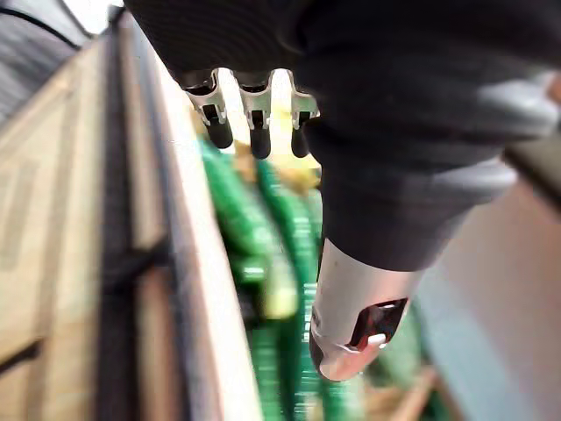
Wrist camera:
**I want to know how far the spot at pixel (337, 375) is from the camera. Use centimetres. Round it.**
9

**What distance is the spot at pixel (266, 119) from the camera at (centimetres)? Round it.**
16

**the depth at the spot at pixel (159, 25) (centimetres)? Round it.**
7

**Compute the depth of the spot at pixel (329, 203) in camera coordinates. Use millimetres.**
64

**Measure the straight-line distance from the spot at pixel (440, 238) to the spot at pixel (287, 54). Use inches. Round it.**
2

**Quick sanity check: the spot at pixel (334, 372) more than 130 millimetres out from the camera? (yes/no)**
No

